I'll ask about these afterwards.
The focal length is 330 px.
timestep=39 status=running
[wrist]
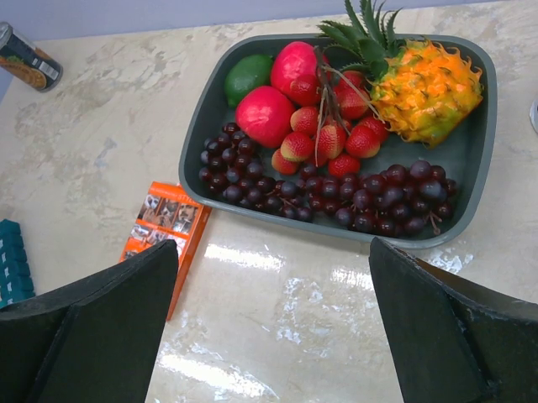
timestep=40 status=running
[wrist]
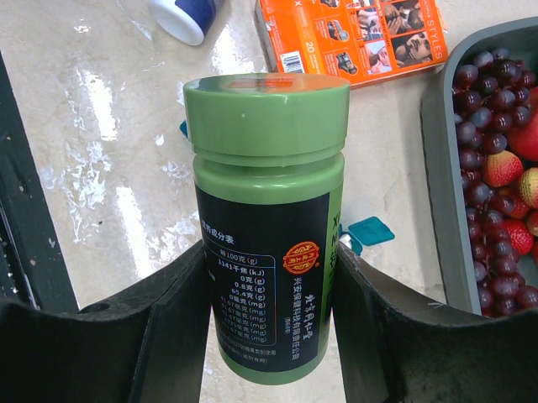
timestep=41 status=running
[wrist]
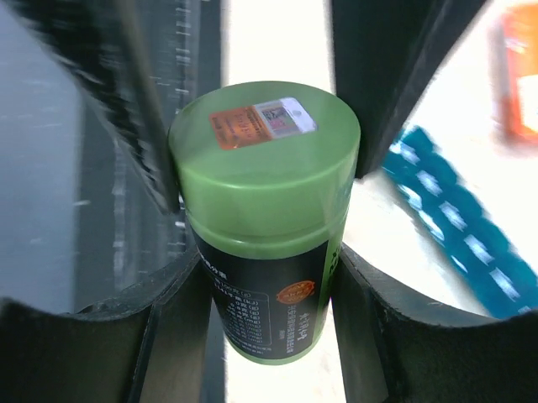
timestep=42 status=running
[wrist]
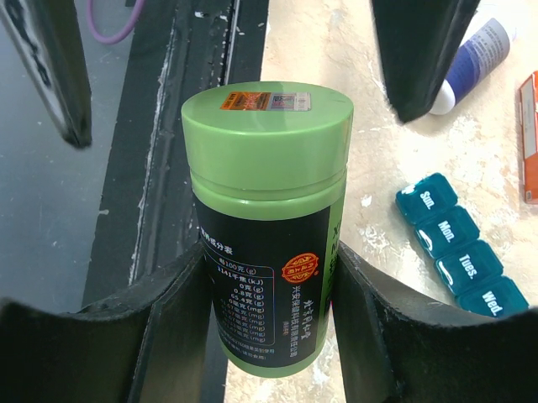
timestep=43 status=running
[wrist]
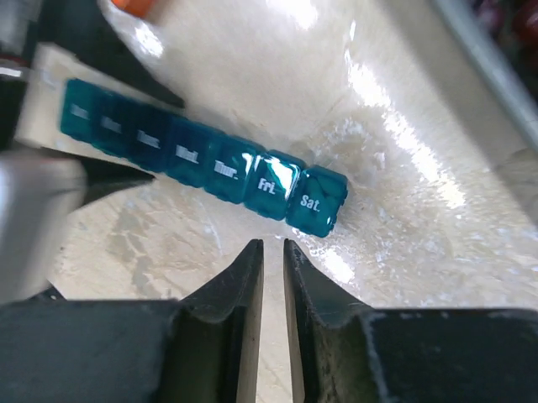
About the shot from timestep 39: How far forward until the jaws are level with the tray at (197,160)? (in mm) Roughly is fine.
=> 256 millimeters or so.
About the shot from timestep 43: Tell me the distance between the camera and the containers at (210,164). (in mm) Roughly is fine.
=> Somewhere near 210 millimeters.
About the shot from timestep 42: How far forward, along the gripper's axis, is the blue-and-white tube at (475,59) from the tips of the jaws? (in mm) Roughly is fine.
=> It's 152 millimeters.
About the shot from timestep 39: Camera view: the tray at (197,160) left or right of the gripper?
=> Confirmed: left.
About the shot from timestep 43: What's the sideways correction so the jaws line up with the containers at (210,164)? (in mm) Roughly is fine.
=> About 40 millimeters left, I think.
